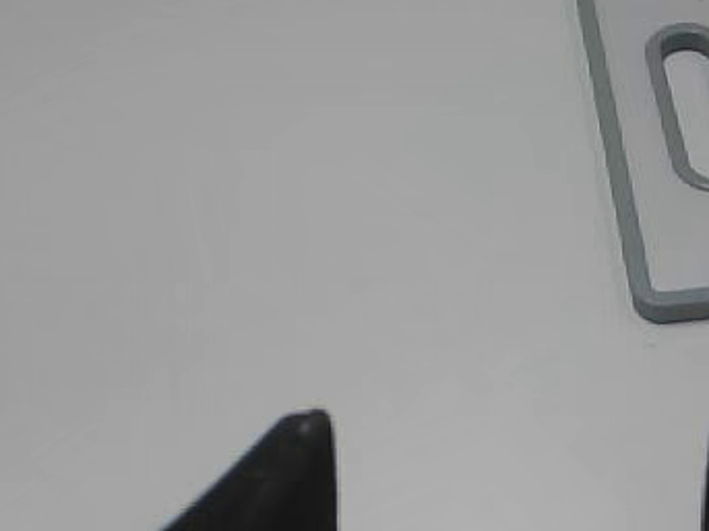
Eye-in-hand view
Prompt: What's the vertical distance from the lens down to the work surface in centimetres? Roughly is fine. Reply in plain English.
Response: The camera is 34 centimetres above the work surface.

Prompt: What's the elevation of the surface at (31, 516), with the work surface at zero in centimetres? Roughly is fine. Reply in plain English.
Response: Relative to the work surface, the height of the surface at (31, 516) is 0 centimetres.

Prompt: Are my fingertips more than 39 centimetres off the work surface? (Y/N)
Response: N

